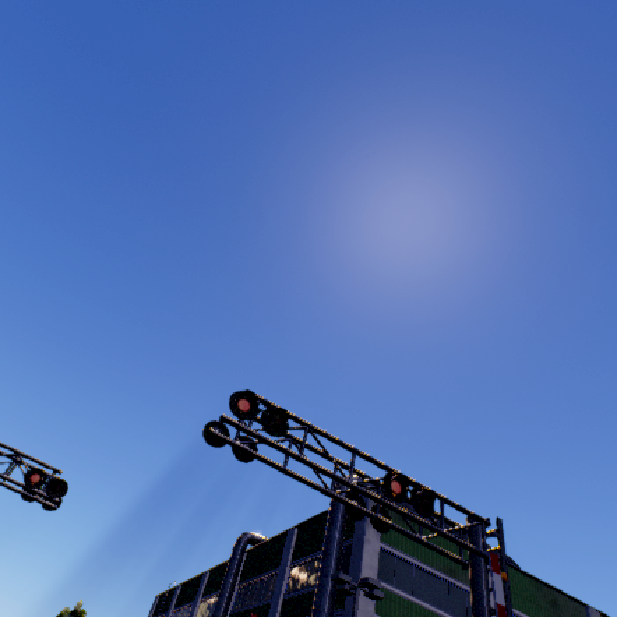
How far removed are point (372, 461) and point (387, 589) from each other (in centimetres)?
1400

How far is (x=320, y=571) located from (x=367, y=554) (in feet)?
7.97

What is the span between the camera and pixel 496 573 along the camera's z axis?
9763 millimetres

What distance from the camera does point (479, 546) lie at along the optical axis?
1154cm

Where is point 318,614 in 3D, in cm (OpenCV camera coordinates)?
(39, 1398, 1924)

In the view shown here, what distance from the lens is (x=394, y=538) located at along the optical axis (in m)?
22.8

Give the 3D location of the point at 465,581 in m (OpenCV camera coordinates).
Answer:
(8.22, 14.83, 23.57)

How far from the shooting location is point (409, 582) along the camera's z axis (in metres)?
21.9

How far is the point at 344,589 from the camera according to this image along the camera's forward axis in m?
19.5

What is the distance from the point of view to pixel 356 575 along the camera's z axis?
807 inches

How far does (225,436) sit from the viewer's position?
1014 centimetres

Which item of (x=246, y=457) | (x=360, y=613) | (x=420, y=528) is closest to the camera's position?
(x=246, y=457)

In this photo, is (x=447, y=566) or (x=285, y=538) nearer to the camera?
(x=447, y=566)

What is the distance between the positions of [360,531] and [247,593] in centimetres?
1362

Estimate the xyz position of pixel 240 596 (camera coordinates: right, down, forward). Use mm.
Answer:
(-4982, 21138, 30532)

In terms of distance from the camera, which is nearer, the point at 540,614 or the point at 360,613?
the point at 360,613

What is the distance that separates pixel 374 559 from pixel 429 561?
3.75m

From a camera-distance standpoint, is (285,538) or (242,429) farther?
(285,538)

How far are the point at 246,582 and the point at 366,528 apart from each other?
47.2 ft

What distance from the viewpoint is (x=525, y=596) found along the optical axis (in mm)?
25118

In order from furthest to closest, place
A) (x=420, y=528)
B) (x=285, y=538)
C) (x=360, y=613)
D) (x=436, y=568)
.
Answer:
(x=285, y=538) > (x=436, y=568) > (x=360, y=613) > (x=420, y=528)

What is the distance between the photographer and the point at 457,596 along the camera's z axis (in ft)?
75.0

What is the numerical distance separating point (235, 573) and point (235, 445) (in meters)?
26.5
